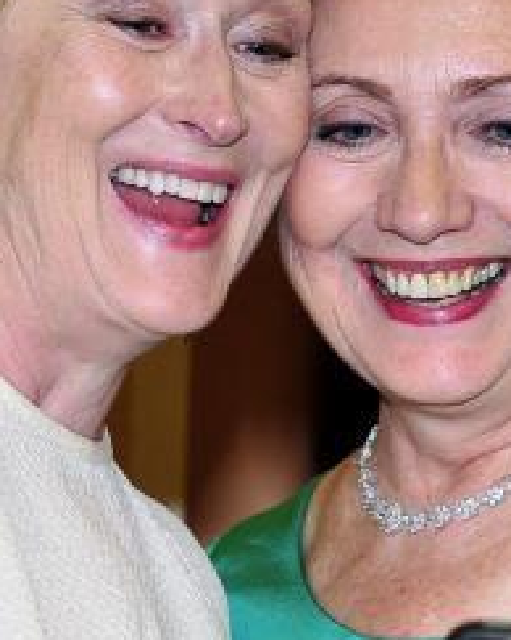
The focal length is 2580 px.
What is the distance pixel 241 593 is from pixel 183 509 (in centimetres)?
103

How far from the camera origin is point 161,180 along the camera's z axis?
168 cm

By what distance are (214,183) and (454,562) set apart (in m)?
0.40

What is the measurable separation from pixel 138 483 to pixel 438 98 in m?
1.17

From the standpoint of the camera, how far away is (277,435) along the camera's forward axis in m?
3.17

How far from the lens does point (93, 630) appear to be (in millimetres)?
1589

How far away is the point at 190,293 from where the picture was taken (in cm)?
171

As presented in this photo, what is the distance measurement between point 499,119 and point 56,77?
0.39 metres

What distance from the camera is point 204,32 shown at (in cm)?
168

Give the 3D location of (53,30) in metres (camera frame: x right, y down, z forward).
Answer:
(-0.13, -0.18, 1.64)

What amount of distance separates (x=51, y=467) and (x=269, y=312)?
60.0 inches

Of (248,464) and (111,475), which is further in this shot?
(248,464)

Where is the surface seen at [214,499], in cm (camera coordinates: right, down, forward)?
(-5, 22, 313)

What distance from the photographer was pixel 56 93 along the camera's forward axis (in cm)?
165

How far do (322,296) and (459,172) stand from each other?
0.52 feet

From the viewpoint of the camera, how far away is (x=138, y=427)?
2.98m

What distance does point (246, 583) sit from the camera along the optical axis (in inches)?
79.7

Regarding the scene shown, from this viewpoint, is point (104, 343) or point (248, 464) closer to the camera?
point (104, 343)

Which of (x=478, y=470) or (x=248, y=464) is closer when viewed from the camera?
(x=478, y=470)

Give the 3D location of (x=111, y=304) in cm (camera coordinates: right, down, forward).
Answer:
(-9, -1, 168)

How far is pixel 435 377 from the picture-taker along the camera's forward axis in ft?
6.27
